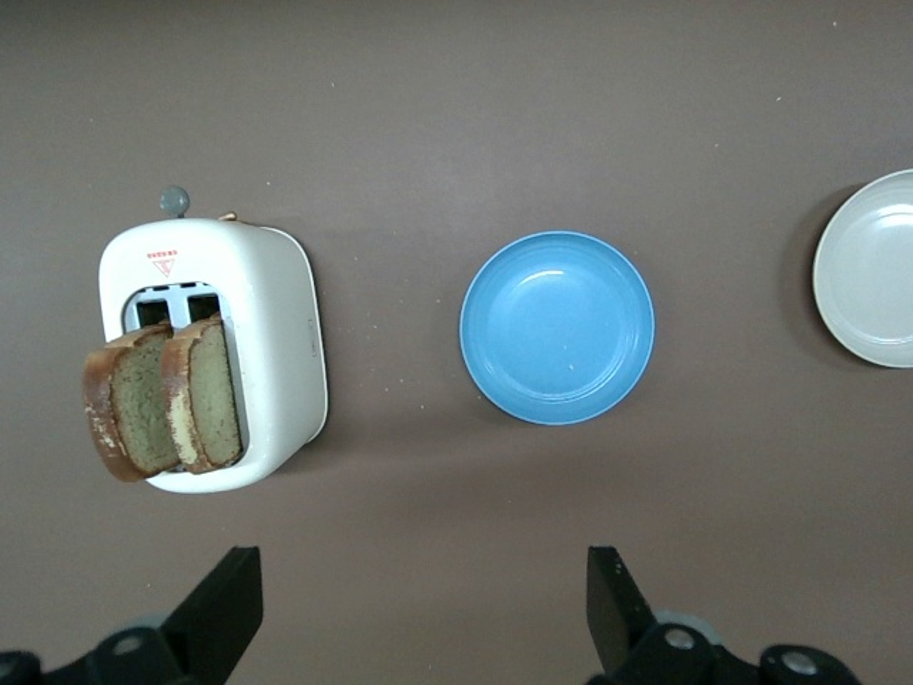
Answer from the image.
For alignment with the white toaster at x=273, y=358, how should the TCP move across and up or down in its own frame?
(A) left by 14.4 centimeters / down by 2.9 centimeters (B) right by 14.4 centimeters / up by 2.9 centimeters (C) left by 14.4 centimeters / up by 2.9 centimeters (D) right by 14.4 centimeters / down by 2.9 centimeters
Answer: C
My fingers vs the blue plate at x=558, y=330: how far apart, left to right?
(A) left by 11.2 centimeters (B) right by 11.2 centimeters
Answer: B
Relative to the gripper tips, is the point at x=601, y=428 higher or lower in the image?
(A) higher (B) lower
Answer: A
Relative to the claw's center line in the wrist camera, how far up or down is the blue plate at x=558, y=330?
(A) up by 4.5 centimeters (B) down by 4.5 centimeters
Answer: A
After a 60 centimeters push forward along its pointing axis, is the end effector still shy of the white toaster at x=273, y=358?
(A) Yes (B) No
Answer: B
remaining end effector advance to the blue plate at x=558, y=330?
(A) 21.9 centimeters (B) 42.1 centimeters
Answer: B
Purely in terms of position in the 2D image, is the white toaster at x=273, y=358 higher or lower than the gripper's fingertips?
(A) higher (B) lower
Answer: A
